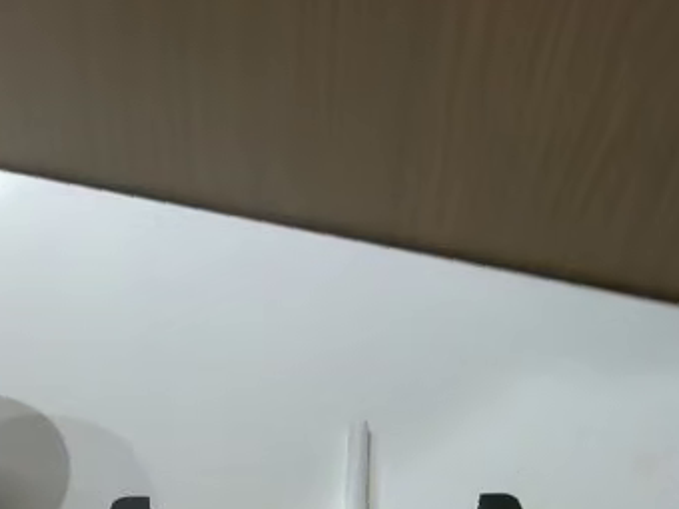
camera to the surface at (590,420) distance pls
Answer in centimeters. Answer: 33.4cm
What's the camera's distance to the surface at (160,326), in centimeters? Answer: 36.2cm
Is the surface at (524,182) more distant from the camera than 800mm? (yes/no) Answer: no
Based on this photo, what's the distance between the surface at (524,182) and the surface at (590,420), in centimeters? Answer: 11.3cm
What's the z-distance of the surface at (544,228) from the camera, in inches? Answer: 15.3in
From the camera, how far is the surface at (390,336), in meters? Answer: 0.366m
